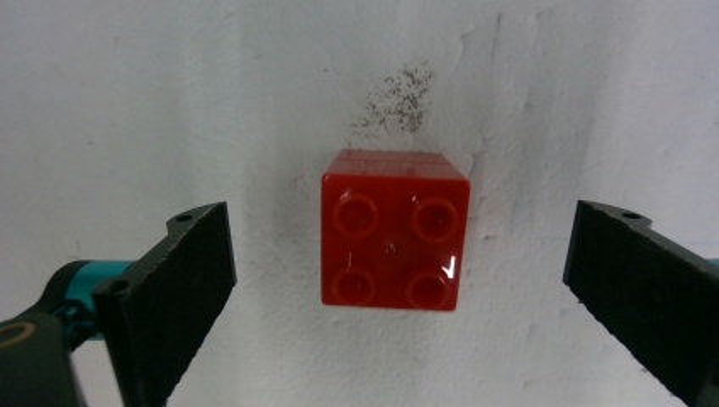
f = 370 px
Query: Tell me the distance from the viewpoint to the red four-stud toy brick near x=394, y=229.
Result: 7.8 centimetres
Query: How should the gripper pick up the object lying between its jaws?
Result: Centre the jaws on its two opposite flat sides and close them gently until it is held firmly.
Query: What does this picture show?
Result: A red toy brick with four round studs sits on a scuffed, whitish surface between the two black jaws of a gripper.
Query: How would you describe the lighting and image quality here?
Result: The lighting is rather dim and uneven, and the image is a little soft, but the main object is still clear.
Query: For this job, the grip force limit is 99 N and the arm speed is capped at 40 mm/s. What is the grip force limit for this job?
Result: 99 N
